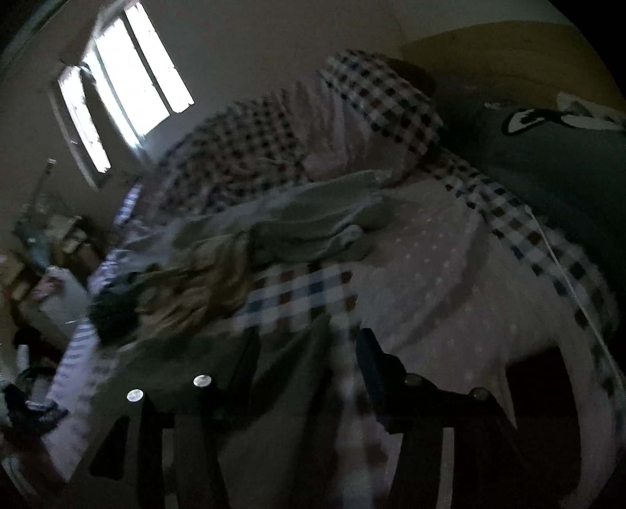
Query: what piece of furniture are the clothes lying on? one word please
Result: bed
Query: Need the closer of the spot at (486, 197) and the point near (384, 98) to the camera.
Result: the spot at (486, 197)
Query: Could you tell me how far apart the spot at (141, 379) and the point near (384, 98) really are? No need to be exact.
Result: 74 cm
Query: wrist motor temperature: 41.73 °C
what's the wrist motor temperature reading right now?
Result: 41.73 °C
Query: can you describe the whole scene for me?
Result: it's a dark room with bright windows at the upper left and an unmade bed filling most of the view. crumpled clothes in greenish, tan and dark colours lie on the checked and dotted bedding, and there's clutter off to the left side. black gripper parts poke in from the bottom.
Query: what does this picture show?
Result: a dim view of a messy bed with checked bedding and some crumpled clothes on it, with dark gripper parts at the bottom edge.
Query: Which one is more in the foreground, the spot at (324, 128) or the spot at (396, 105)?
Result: the spot at (396, 105)
